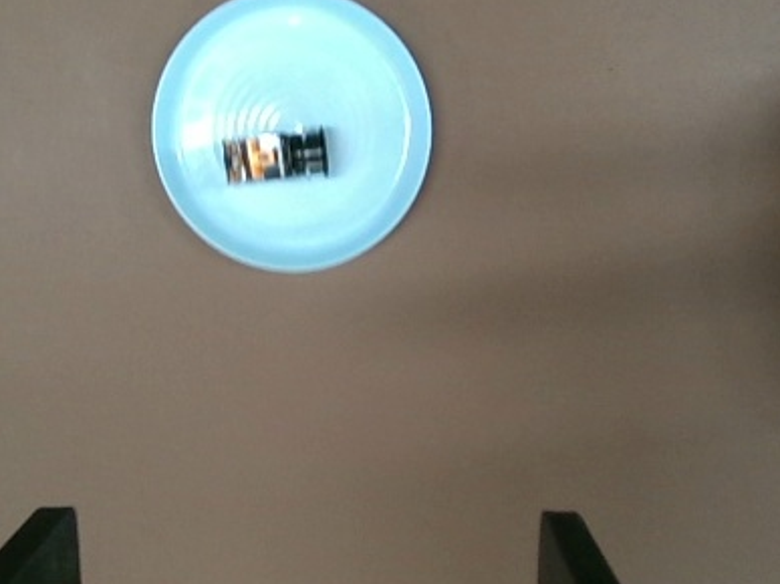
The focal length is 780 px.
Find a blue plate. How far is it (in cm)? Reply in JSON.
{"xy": [283, 59], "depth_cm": 52.3}
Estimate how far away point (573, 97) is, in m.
0.531
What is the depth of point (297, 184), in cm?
53.4
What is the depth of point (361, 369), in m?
0.558
